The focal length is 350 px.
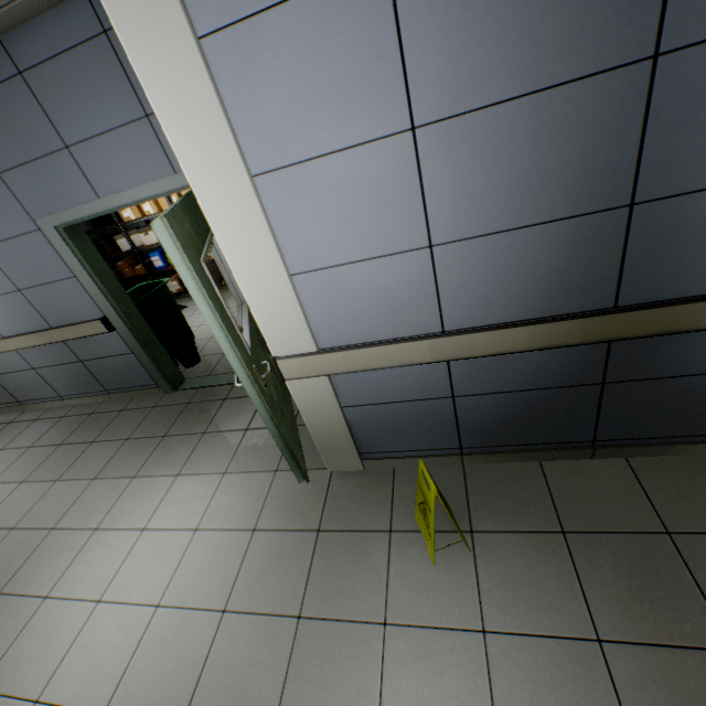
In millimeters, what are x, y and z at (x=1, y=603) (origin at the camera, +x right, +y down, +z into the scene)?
(-2599, 1856, 2611)

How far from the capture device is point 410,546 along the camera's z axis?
217cm

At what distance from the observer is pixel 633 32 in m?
1.16

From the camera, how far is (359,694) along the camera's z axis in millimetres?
1686

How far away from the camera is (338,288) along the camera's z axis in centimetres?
187

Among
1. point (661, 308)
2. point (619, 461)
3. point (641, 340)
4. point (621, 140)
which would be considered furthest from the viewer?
point (619, 461)

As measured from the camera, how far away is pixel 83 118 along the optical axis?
2717mm

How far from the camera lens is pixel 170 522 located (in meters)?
2.81

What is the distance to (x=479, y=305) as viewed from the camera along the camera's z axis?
1.81 meters

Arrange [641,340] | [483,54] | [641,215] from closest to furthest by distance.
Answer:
[483,54]
[641,215]
[641,340]

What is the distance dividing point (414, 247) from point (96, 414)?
4723mm

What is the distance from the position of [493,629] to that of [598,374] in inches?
56.2

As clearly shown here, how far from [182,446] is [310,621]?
2209 mm

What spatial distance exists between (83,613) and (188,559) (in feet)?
2.38

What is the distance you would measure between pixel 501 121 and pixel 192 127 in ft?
4.11

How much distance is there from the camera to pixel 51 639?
7.54 ft

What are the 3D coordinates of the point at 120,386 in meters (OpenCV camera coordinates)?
(-2.99, 0.43, 4.54)

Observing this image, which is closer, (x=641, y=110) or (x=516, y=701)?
(x=641, y=110)

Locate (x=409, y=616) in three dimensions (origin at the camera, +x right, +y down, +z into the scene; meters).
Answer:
(0.30, 1.40, 1.88)

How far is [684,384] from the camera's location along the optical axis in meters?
1.91

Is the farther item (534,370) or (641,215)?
(534,370)

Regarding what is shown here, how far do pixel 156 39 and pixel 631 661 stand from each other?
3197 millimetres

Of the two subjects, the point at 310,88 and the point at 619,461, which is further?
the point at 619,461
